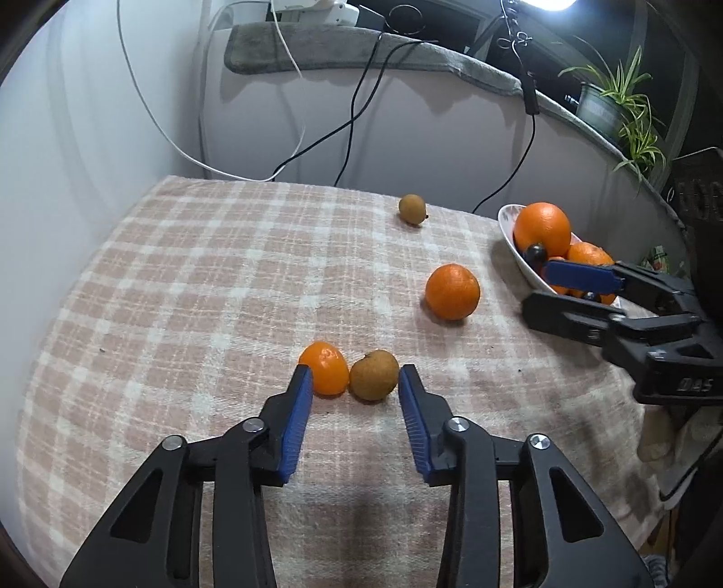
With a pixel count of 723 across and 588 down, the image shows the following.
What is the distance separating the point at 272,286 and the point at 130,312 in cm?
10.6

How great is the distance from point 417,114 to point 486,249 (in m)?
0.24

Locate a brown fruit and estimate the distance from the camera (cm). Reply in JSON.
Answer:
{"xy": [374, 374], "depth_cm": 13.5}

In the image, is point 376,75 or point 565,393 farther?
point 376,75

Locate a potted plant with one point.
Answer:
[610, 104]

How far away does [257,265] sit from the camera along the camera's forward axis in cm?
19.1

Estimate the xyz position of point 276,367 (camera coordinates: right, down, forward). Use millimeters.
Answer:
(-44, 37, 146)

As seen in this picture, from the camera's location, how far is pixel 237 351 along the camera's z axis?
0.15 m

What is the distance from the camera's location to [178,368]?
130mm

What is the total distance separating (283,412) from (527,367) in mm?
176

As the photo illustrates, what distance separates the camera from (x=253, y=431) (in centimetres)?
7.4

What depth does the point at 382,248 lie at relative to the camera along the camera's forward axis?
226 millimetres

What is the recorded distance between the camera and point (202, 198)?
23.4 cm

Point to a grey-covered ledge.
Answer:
(362,50)

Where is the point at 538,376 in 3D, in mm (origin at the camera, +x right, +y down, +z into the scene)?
(137, 57, 171)

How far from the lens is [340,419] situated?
0.439 ft

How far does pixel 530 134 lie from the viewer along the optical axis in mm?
339

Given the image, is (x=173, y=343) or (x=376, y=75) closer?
(x=173, y=343)

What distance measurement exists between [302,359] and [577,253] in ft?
0.86

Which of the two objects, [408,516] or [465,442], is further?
[408,516]
